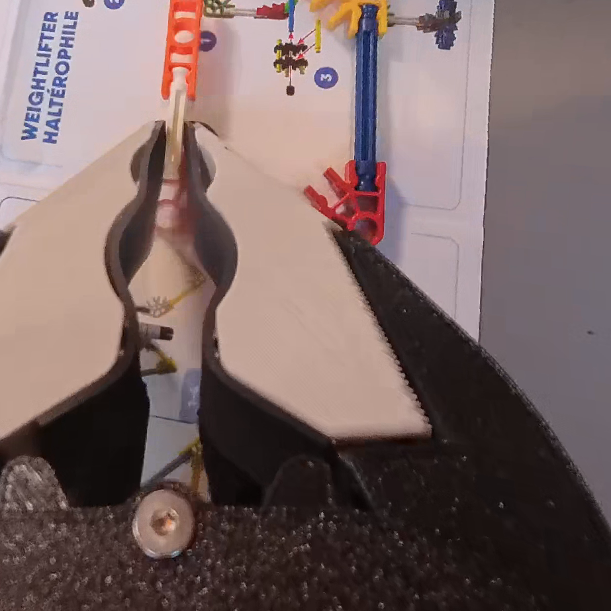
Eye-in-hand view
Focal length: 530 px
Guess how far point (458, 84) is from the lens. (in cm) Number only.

15.6

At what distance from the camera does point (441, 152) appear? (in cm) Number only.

15.7

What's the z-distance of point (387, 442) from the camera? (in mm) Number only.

73

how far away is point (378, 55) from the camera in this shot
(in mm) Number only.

154

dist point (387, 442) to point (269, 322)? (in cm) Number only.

2.2

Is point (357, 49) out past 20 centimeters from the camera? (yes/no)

No.

